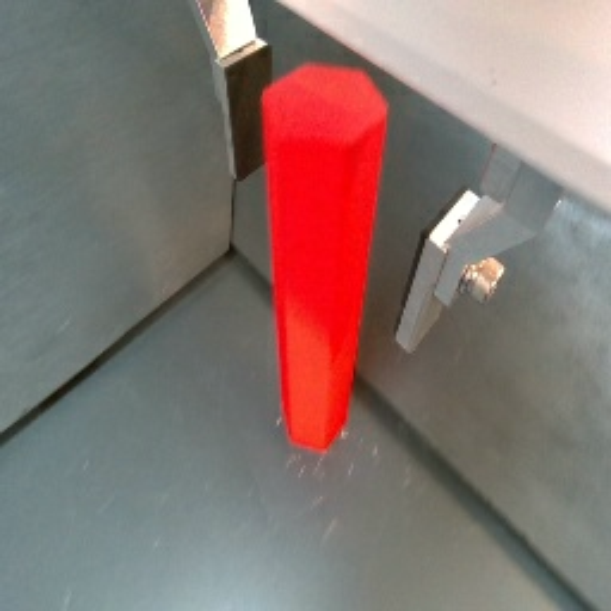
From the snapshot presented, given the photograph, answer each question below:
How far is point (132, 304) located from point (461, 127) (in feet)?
0.737

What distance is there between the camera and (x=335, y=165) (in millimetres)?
111

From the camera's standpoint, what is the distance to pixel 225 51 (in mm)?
115

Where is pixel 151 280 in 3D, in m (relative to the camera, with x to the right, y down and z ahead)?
(-0.103, -0.015, 0.263)

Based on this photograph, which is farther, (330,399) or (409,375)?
(409,375)

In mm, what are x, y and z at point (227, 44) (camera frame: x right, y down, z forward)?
(-22, -61, 115)

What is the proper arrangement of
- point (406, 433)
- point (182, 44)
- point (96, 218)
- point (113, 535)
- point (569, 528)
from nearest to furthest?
point (569, 528) < point (113, 535) < point (406, 433) < point (96, 218) < point (182, 44)

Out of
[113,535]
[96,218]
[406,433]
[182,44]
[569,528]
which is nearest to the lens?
[569,528]

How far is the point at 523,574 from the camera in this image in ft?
0.607

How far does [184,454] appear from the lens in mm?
219

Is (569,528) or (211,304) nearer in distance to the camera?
(569,528)

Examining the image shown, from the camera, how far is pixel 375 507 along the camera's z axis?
20.3cm

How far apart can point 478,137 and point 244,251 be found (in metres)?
0.167

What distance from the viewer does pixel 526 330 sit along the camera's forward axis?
0.618 ft

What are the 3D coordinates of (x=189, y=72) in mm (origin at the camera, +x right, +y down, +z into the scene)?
(-81, -133, 279)

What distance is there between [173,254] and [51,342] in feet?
0.287

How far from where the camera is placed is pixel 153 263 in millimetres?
264

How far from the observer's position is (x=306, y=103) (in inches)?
4.59

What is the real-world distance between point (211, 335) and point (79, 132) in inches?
5.13

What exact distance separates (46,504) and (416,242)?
0.776ft

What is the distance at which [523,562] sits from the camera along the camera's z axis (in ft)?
0.615

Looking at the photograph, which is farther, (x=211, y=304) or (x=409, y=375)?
(x=211, y=304)

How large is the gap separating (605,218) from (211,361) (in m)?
0.226
